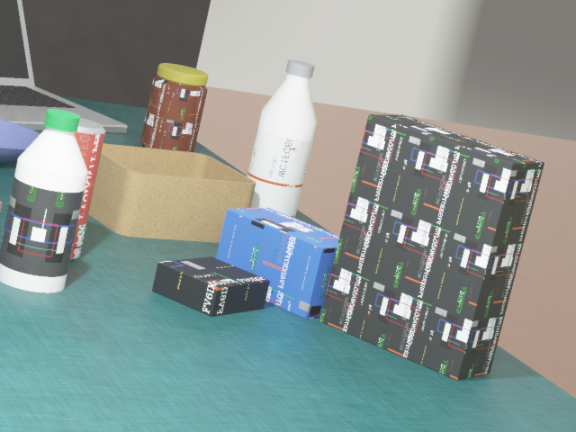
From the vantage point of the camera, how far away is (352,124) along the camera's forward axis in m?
7.004

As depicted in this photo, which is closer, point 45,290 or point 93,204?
point 45,290

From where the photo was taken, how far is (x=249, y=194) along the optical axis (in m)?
1.955

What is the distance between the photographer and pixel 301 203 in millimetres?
5357

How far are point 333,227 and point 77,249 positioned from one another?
341.8 cm

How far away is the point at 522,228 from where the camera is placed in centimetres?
165.2

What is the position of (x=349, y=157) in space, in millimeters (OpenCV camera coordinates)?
(215, -206, 6300)

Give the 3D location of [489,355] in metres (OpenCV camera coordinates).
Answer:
(0.187, 0.129, 1.678)

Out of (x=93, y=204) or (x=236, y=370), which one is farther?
(x=93, y=204)

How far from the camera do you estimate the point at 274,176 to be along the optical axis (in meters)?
1.988

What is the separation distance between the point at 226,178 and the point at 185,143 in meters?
0.345

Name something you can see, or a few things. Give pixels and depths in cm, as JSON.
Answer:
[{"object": "bin", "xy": [166, 196], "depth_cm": 189.9}, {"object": "box", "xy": [430, 244], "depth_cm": 165.6}]

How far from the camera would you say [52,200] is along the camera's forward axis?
1.600m

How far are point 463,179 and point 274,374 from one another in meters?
0.256

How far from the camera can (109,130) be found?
240.3cm

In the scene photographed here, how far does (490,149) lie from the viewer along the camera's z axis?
1648 mm

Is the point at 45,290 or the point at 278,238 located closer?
the point at 45,290

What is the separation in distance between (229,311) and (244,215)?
127mm
